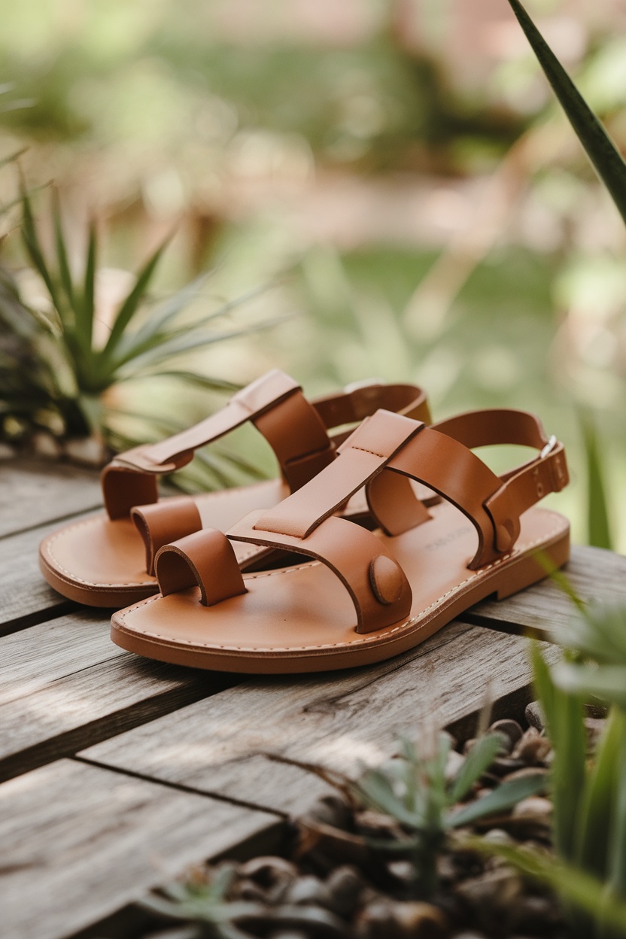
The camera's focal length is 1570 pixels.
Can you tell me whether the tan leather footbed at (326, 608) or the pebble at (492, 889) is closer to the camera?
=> pebble
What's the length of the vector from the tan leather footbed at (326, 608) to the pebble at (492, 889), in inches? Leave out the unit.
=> 9.2
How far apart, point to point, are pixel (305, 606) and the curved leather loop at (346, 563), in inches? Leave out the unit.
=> 2.2
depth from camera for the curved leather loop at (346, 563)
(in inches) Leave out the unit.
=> 31.2
